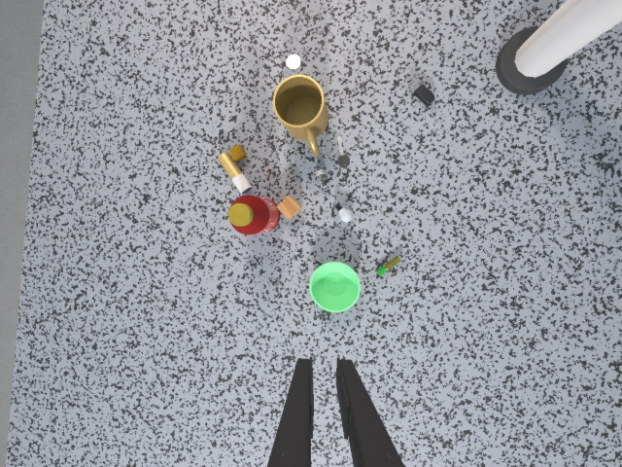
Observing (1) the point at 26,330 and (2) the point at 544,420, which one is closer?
(2) the point at 544,420

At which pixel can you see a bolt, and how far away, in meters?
[322,176], 0.542 meters

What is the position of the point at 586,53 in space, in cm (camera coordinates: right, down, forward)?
(40.0, -26.0, 49.4)

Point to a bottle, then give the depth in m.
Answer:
[254,214], 0.459 m

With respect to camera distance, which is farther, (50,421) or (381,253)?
(50,421)

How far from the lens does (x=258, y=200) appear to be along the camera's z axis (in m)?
0.474

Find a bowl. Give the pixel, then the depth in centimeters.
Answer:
[334, 287], 55.3 centimeters

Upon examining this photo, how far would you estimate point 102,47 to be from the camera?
1.927 feet

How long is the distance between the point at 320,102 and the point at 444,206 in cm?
25.5

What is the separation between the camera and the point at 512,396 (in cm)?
53.1

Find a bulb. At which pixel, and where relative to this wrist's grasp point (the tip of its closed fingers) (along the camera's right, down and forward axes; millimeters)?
(343,213), offset (45, -92, 381)

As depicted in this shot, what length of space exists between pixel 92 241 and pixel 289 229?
35.8 centimetres

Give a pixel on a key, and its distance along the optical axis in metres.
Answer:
[342, 157], 0.542 metres

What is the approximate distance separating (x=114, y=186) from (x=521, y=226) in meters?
0.674

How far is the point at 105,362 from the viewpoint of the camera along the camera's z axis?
2.024 ft

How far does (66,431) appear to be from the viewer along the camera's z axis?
0.634 meters

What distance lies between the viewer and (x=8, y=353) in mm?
1648

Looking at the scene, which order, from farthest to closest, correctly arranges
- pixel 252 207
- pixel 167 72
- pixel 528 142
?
pixel 167 72
pixel 528 142
pixel 252 207

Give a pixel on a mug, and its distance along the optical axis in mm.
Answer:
[301, 109], 546 mm

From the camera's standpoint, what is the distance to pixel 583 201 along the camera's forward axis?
0.504m

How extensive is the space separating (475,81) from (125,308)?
2.265 feet

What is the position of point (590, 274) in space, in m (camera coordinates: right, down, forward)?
(0.417, 0.062, 0.508)

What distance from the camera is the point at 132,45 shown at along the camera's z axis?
58.0 centimetres
